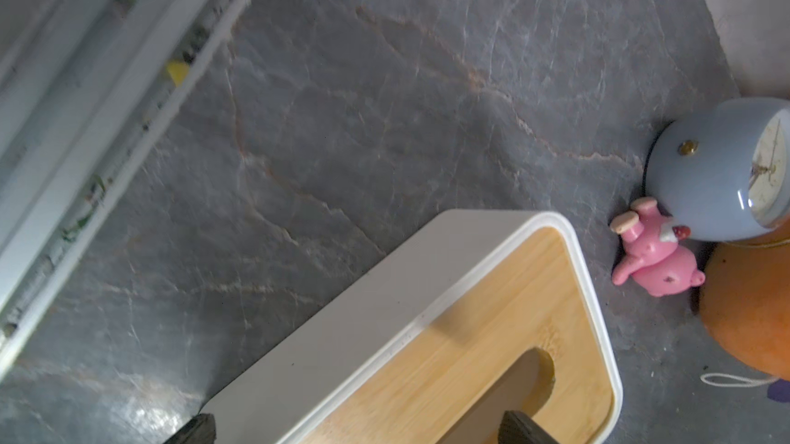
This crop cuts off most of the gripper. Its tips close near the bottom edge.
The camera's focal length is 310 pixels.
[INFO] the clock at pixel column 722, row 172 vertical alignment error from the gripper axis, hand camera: Up by 4.9 cm
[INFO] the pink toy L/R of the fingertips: Right
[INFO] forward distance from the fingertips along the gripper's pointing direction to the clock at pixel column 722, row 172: 13.2 cm
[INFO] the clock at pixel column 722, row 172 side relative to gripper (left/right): Right
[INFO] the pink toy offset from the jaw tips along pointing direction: 12.8 cm
